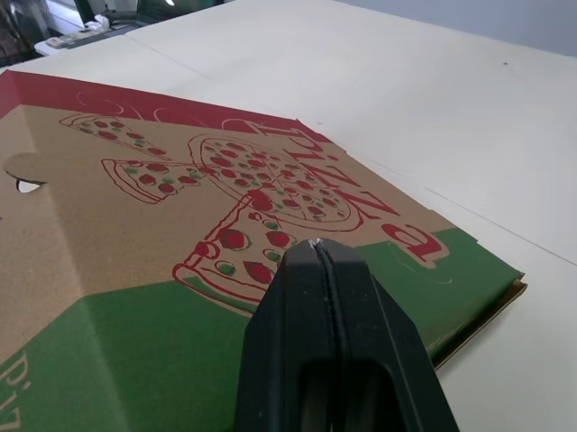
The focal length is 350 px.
Operator: Range to the point at x=340, y=174?
Robot: ~23.4 cm
Operator: Range to the point at x=496, y=237?
Robot: ~27.3 cm
Operator: Range to the point at x=145, y=400?
Robot: ~6.7 cm
Operator: Range to the point at x=108, y=172?
Robot: ~12.8 cm
Operator: Range to the point at x=382, y=215?
Robot: ~19.3 cm
Operator: Range to the point at x=343, y=415?
Robot: ~6.1 cm
Operator: how far apart the point at x=145, y=400 and the point at x=343, y=415
Robot: ~3.8 cm
